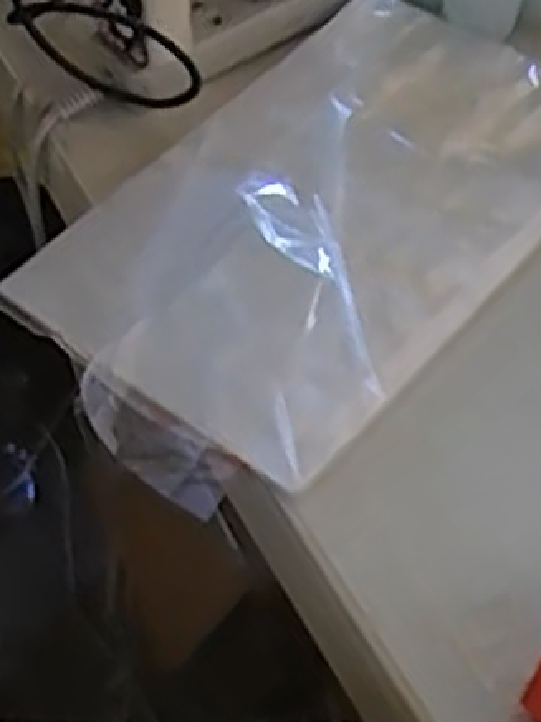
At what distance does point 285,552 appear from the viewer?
1.267 ft

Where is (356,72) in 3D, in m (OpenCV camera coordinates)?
(0.040, -0.135, 0.537)

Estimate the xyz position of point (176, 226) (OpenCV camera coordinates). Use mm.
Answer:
(-38, -54, 459)

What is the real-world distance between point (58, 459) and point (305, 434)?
889mm

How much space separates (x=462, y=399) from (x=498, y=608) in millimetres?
83

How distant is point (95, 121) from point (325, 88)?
0.111 m

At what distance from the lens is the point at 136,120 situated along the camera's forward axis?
0.541 m

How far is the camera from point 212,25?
0.564 m

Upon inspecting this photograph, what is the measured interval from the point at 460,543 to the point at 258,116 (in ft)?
0.717

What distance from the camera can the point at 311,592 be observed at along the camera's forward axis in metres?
0.380

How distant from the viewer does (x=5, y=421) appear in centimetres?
136.4

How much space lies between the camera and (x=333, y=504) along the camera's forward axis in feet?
1.316

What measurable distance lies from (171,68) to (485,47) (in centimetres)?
15.3

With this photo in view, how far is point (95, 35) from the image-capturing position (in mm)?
549

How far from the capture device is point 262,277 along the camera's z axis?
44.2 cm

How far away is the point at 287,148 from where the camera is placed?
1.640ft

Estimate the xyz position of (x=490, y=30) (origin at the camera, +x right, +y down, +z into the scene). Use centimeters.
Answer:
(10.8, -16.2, 57.0)
